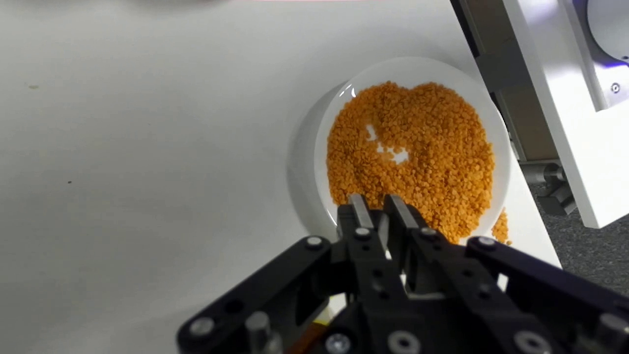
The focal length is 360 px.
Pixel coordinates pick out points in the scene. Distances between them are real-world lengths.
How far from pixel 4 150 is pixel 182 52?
0.155 meters

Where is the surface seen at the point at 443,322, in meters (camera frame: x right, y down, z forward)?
(0.032, 0.036, 0.089)

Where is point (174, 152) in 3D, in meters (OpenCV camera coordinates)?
(-0.116, -0.021, 0.292)

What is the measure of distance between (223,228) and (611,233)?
1728 mm

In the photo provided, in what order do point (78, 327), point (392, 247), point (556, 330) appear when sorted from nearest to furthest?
point (556, 330), point (392, 247), point (78, 327)

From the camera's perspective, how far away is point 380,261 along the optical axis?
104 millimetres

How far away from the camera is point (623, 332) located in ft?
0.288

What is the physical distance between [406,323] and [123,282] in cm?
27.3

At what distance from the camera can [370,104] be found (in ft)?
1.005

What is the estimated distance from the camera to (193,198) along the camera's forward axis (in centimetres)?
29.3

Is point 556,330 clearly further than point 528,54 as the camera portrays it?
No

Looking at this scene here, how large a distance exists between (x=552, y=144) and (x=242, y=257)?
2.176ft

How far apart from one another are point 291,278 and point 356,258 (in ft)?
0.072

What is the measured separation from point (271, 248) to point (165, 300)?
0.307 ft

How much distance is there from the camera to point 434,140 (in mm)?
316

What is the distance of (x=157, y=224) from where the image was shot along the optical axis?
0.946 ft

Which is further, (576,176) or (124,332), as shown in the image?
(576,176)

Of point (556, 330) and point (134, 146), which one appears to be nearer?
point (556, 330)

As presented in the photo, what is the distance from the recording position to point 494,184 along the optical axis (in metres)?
0.331

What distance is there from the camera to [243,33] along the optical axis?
1.001 ft

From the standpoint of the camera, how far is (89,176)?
11.12 inches

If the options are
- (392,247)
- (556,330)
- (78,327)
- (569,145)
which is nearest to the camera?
(556,330)

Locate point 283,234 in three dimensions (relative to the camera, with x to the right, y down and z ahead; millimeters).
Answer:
(-27, 48, 302)
